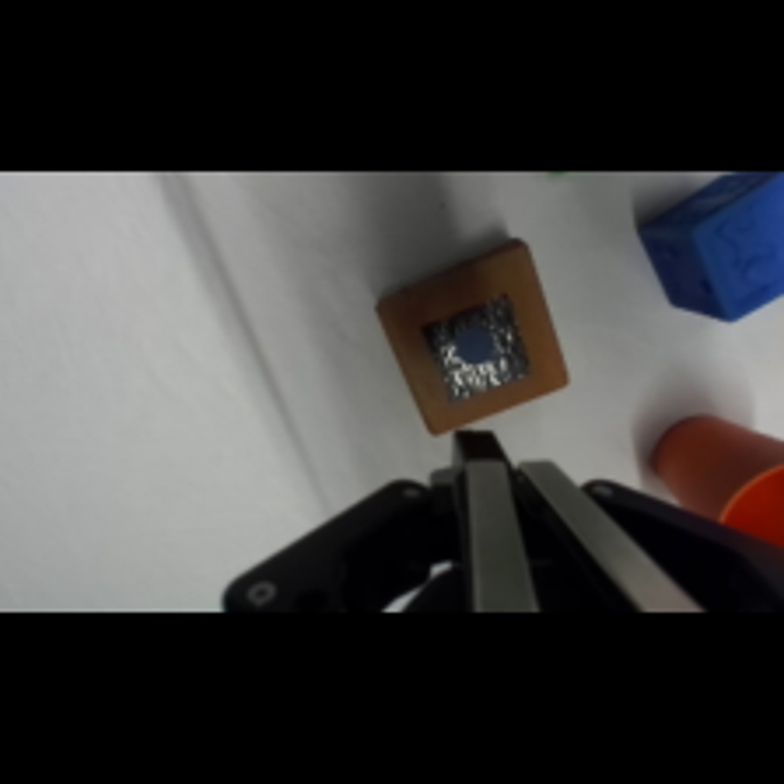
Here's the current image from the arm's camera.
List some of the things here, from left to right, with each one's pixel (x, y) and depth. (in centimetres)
1. brown wooden block: [509, 271]; 23.1 cm
2. blue block: [719, 253]; 21.5 cm
3. orange cup: [719, 470]; 24.4 cm

